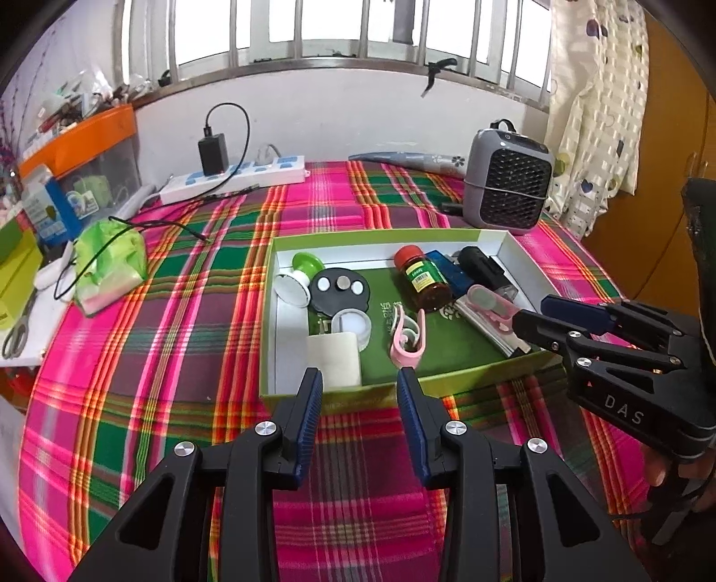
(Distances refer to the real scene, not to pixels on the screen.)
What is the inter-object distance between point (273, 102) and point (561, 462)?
2.173 ft

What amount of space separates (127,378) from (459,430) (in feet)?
0.765

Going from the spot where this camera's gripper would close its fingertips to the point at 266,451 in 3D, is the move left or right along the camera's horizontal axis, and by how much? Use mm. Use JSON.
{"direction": "left", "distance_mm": 27}

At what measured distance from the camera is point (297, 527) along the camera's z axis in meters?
0.111

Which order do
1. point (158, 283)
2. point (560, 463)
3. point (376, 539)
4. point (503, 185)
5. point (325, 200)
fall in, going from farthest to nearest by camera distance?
point (325, 200) → point (503, 185) → point (158, 283) → point (376, 539) → point (560, 463)

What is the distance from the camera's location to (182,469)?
2.14 inches

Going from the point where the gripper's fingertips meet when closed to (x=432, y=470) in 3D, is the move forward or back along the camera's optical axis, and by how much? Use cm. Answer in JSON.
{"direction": "back", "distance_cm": 6.5}

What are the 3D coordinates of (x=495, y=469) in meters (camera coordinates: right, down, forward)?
(0.040, 0.048, 0.062)

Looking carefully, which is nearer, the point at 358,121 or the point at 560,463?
the point at 560,463

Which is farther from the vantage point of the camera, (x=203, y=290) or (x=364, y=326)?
(x=203, y=290)

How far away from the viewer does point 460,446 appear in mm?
69

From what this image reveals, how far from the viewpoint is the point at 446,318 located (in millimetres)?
215

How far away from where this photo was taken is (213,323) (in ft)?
0.666

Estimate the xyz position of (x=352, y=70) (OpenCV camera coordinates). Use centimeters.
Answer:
(-1.1, -49.7, 43.1)

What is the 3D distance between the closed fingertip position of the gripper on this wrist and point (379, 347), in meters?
0.066

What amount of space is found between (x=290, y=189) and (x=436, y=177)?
0.255 m

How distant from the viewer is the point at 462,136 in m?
0.576

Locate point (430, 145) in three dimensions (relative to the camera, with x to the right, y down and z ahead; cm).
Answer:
(18.1, -39.5, 58.9)

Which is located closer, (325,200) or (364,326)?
(364,326)

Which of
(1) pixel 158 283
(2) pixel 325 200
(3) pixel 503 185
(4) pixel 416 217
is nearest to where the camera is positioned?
(1) pixel 158 283

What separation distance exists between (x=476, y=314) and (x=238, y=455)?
0.195 meters

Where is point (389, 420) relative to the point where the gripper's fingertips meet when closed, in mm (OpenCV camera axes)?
(20, 37, 28)

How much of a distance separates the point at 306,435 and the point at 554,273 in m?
0.328

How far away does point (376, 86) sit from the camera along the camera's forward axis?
465 millimetres

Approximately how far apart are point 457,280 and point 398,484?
0.166 metres

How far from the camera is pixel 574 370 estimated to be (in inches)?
3.47

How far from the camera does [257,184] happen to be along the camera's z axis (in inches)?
14.77
